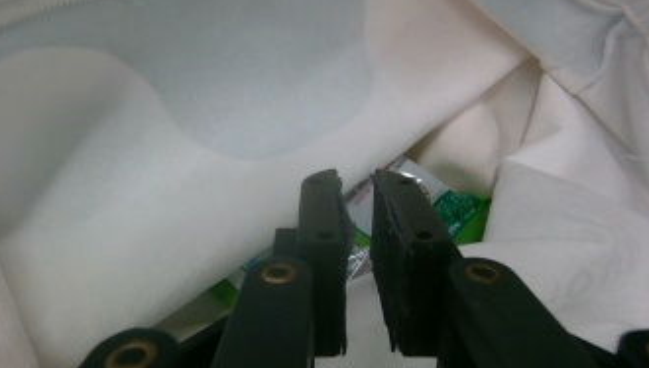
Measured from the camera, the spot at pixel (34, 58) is 13 cm away.
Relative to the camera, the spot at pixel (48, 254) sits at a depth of 14 cm.
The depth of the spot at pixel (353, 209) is 18 cm.
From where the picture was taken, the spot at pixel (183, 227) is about 15 cm away.
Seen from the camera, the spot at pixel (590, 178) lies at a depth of 19 cm.
